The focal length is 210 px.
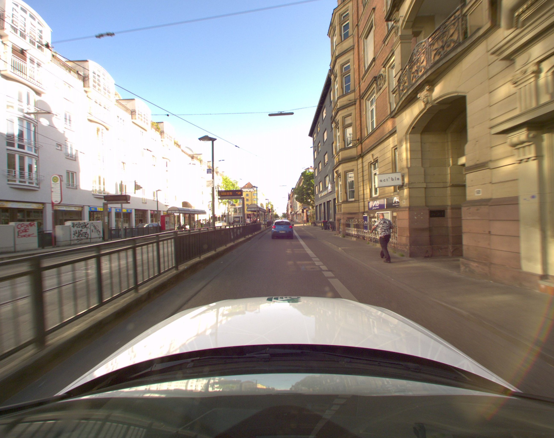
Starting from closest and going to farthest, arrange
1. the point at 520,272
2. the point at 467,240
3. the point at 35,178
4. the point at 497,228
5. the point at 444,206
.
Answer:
1. the point at 520,272
2. the point at 497,228
3. the point at 467,240
4. the point at 444,206
5. the point at 35,178

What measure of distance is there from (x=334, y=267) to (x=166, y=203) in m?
36.3

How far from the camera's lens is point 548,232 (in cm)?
372

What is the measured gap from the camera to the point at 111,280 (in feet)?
14.7

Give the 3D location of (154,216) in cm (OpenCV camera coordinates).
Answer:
(-2273, -20, 3733)

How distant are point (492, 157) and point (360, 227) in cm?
868

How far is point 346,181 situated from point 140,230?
18259 millimetres

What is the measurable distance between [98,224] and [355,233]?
55.6 feet

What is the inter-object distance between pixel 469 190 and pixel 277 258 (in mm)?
6187

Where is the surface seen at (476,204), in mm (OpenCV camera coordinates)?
(4684, -313, 4969)

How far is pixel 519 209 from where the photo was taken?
4012 millimetres

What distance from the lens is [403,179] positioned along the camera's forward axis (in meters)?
7.92

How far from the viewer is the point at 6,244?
926 centimetres

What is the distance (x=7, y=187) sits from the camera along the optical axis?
1506 cm

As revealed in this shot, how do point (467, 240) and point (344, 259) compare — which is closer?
point (467, 240)

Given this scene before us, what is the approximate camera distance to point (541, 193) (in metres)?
3.78

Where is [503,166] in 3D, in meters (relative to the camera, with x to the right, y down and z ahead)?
(4.67, -1.06, 4.36)

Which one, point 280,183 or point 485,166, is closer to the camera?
point 485,166

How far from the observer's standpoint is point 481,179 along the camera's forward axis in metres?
4.86

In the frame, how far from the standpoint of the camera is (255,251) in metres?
9.78

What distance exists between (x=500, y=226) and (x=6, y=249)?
1765 centimetres

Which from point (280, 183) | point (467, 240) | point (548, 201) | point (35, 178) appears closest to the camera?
point (548, 201)

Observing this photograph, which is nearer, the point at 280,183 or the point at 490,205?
the point at 490,205
